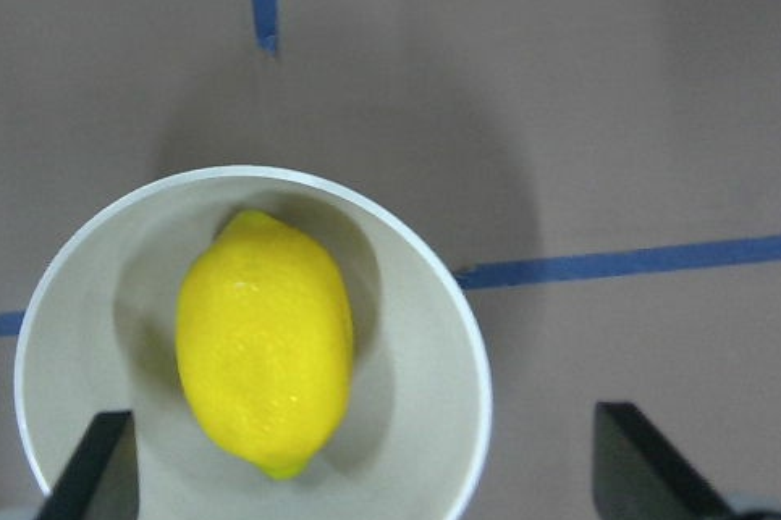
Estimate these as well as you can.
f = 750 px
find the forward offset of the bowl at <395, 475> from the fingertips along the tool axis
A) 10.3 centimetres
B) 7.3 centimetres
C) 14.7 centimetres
A) 10.3 centimetres
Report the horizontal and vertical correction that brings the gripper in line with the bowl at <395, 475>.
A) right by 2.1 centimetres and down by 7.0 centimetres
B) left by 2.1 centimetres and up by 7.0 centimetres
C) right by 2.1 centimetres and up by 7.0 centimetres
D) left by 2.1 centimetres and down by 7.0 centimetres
A) right by 2.1 centimetres and down by 7.0 centimetres
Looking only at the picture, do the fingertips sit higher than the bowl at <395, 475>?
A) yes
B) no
A) yes
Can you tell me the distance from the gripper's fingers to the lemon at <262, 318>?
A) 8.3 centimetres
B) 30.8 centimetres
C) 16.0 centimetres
A) 8.3 centimetres
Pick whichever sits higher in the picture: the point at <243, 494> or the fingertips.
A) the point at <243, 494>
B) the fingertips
B) the fingertips
